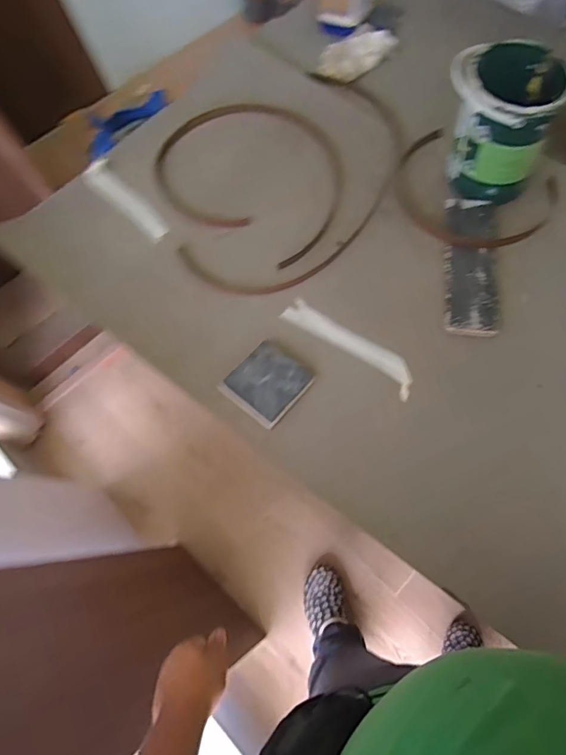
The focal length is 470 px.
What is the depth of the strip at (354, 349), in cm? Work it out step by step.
Opposite edges: (291, 304), (411, 385)
Real size: about 25.8 cm
Apparent size = sqrt((411 - 291)^2 + (385 - 304)^2) = 145 px
Depth = focal length * real size / apparent size = 470 * 25.8 / 145 = 83.6 cm
